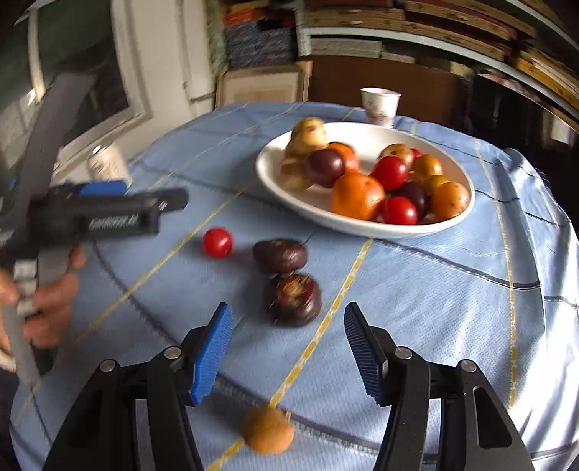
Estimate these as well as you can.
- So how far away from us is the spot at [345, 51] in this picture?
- Approx. 98.1 cm.
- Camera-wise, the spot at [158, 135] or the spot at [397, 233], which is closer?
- The spot at [397, 233].
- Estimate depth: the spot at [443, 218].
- Approx. 17.5 cm.
